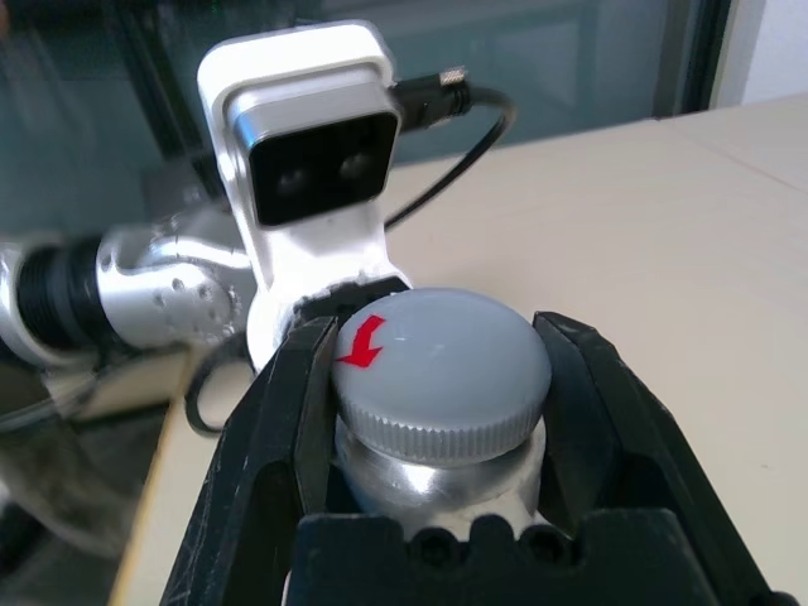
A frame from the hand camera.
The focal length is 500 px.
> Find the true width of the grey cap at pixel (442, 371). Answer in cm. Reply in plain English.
To grasp the grey cap at pixel (442, 371), the gripper must open about 4.6 cm.
